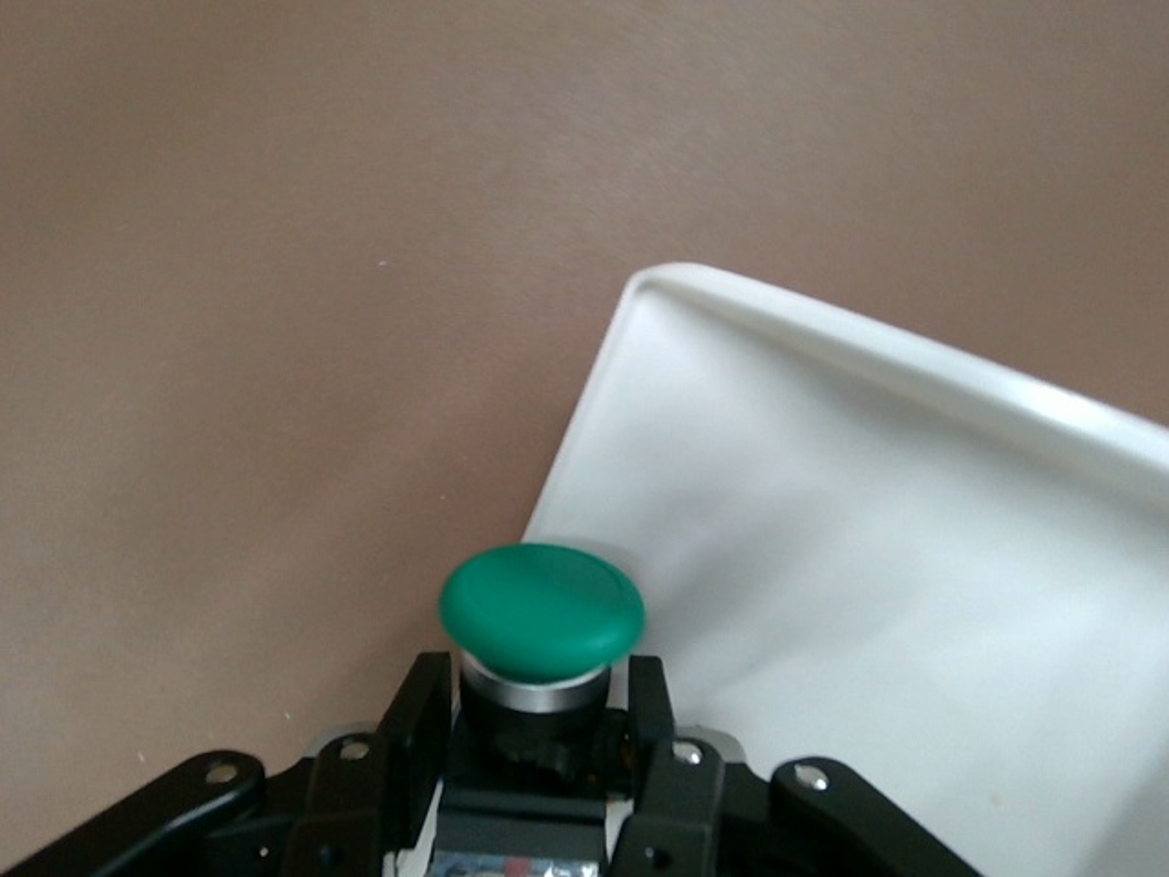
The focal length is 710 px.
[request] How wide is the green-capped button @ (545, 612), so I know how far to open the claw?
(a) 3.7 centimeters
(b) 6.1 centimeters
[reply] a
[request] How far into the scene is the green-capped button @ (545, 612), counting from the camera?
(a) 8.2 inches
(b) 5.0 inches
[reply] b
